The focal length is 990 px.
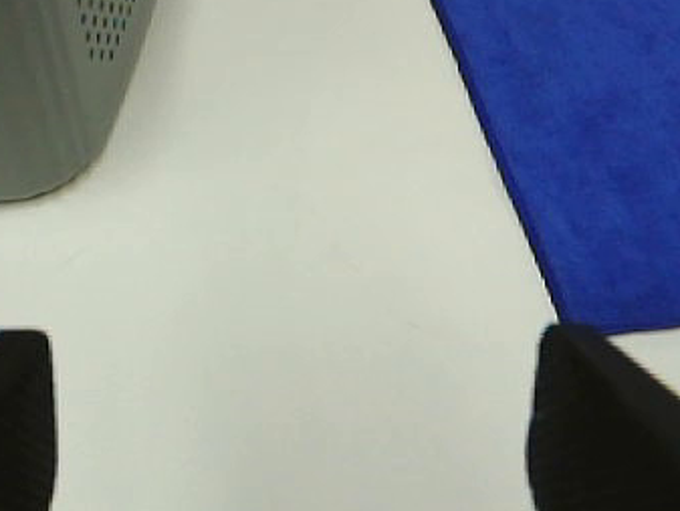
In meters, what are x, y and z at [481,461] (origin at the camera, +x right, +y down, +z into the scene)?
(0.052, 0.075, 0.385)

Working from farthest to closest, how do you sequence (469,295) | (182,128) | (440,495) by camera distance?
(182,128) → (469,295) → (440,495)

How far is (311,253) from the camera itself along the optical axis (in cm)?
43.7

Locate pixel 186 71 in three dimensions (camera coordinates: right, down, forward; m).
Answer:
(-0.078, -0.094, 0.500)

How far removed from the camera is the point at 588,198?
45.5cm

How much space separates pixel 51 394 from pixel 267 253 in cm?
31.7

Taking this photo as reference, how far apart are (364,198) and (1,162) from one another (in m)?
0.161

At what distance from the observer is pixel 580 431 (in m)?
0.108

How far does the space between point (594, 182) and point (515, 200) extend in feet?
0.125

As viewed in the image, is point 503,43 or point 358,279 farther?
point 503,43

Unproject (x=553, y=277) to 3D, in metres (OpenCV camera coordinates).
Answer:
(0.090, 0.009, 0.431)

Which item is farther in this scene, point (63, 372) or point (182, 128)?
point (182, 128)

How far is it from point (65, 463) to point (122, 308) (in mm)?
68

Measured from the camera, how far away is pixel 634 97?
491mm

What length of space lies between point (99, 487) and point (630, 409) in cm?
30.9

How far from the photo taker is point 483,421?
1.290 feet

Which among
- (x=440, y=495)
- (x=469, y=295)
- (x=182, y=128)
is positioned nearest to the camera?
(x=440, y=495)

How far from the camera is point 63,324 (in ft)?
1.362

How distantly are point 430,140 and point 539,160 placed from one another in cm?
5.1

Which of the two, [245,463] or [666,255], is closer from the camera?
[245,463]

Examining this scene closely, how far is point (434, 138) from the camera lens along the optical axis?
0.475 meters

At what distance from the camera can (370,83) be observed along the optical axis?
49.6 centimetres

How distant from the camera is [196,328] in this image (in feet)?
1.362
